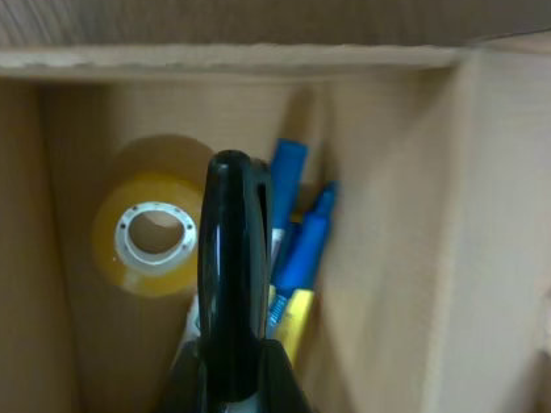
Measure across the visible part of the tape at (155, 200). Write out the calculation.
Actual size ≈ 5.7 cm
Opposite edges: (141, 294), (150, 174)
Size in pixels = √((150 − 141)² + (294 − 174)²) = 120 px
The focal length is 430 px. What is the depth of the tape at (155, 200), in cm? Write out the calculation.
Distance = focal length × actual size ÷ size in pixels = 430 × 5.7 ÷ 120 = 20.4 cm
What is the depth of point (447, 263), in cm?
12.6
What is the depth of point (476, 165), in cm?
12.4
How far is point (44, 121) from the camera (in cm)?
19.1
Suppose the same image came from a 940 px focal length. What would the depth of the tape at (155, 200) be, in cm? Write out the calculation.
Distance = focal length × actual size ÷ size in pixels = 940 × 5.7 ÷ 120 = 44.6 cm
